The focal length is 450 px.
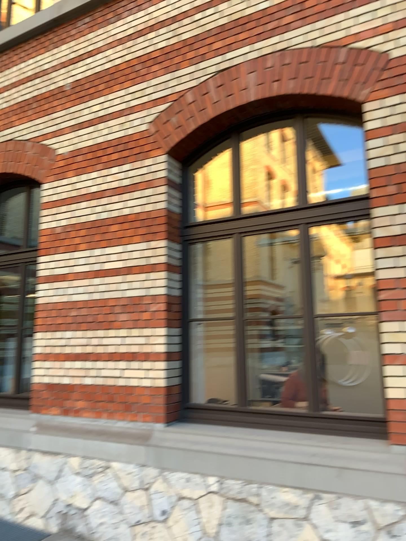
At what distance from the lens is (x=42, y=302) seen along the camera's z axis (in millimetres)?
4570

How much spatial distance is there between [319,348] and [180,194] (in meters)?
1.91

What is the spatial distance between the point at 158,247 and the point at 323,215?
1428mm

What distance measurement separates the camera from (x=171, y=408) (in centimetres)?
372

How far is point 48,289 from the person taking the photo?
4.55 metres

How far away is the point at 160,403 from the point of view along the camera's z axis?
12.2ft

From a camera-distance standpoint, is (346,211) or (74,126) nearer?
(346,211)

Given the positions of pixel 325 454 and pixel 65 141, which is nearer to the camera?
pixel 325 454

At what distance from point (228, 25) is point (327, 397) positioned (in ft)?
11.0

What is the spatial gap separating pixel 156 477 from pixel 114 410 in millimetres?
707

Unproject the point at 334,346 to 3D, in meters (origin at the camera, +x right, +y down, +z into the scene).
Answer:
(1.19, 0.74, 4.05)

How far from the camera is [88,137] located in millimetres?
4582

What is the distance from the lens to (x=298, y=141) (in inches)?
147

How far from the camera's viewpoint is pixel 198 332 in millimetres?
4371

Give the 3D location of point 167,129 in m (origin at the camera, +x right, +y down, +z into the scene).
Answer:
(-0.32, -1.25, 4.11)

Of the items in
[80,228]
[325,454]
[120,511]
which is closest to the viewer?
[325,454]

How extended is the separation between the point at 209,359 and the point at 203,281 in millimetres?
767

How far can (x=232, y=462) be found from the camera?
3234 millimetres

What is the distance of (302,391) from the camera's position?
395 centimetres

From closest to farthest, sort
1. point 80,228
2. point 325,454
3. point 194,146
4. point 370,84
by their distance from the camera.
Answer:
point 325,454 < point 370,84 < point 194,146 < point 80,228

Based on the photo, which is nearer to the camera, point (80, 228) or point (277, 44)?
point (277, 44)

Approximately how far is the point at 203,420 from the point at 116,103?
312cm

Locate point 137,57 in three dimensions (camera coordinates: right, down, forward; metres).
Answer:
(-0.64, -2.06, 4.45)
